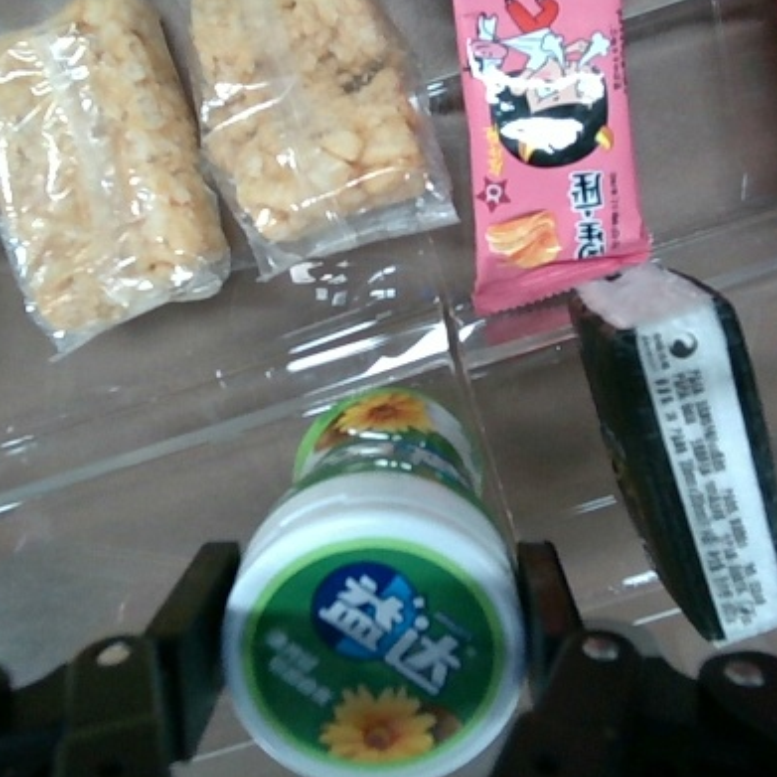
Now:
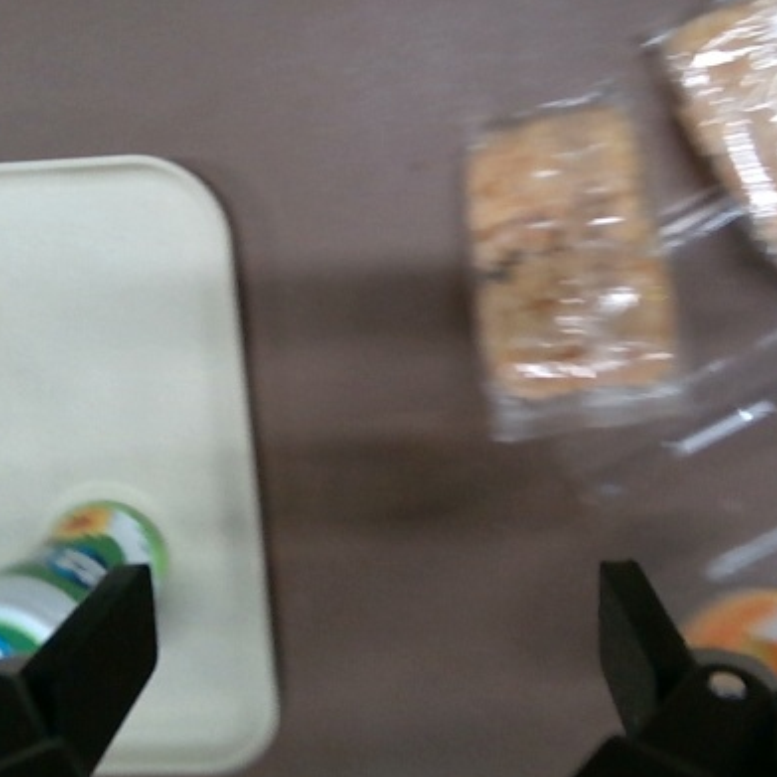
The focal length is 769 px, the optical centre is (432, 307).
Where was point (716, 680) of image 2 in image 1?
on the gripper
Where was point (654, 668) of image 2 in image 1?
on the gripper
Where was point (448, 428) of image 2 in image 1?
out of view
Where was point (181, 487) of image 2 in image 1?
out of view
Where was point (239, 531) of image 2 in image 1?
out of view
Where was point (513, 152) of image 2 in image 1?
out of view
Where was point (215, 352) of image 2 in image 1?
out of view
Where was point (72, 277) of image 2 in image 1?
out of view
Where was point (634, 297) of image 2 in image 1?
out of view
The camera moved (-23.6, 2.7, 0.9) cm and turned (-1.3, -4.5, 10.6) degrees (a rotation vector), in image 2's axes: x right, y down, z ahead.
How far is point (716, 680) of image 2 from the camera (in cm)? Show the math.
In image 1: it moves with the camera, so can't triangulate
Estimated depth ≈ 9.5 cm
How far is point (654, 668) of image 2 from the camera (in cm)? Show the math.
In image 1: it moves with the camera, so can't triangulate
Estimated depth ≈ 10.4 cm
